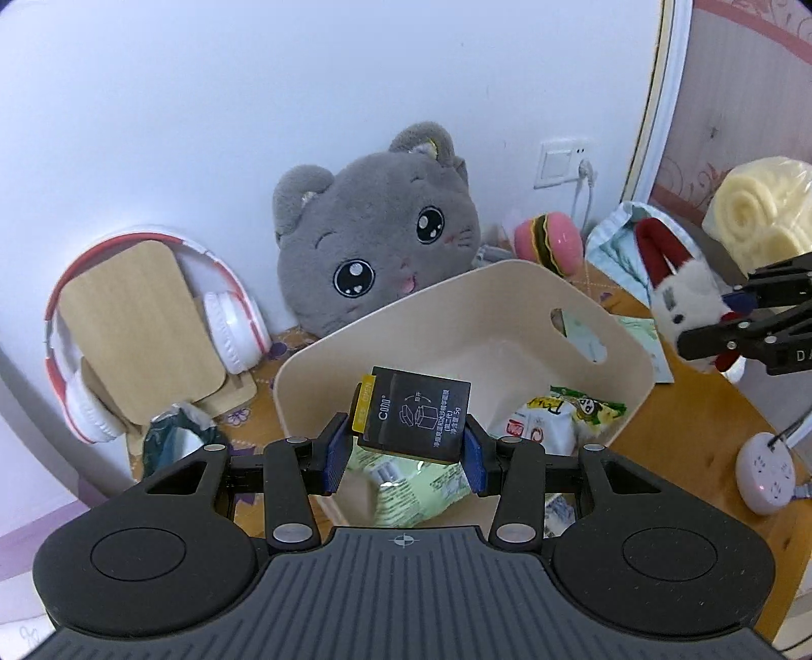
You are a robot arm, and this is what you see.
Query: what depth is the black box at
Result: 129 mm
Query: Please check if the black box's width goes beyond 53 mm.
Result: no
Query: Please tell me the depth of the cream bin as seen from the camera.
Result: 396 mm
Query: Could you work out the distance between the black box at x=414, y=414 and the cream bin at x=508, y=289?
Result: 298 mm
